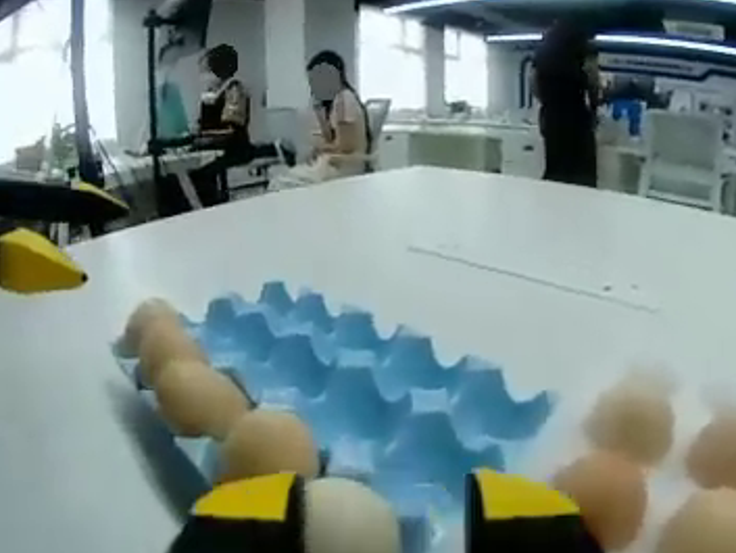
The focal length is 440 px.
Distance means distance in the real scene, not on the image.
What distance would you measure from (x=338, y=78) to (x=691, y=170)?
6.558 feet

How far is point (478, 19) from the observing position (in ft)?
17.827

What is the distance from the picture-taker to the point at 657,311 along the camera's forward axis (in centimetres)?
32.5

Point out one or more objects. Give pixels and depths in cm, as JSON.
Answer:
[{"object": "blue egg tray", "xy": [340, 368], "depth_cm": 21.3}]

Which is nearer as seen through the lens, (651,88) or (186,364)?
(186,364)

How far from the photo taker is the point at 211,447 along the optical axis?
16.2 cm

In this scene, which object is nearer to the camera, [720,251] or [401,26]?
[720,251]

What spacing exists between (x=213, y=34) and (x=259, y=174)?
1.823m

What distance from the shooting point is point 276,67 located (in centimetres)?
408.9

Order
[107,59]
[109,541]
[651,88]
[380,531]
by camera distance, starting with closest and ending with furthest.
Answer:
[380,531] < [109,541] < [107,59] < [651,88]

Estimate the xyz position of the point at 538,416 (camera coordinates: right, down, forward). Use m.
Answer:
(0.080, 0.066, 0.187)

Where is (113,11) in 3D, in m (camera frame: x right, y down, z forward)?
(-2.647, -2.697, 3.328)

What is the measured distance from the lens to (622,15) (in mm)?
4474

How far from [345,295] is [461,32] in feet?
20.733

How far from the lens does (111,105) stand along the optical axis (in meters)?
3.660

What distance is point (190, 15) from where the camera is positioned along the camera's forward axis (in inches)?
59.06

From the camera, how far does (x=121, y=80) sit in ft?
12.036

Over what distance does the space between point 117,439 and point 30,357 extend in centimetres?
15.8
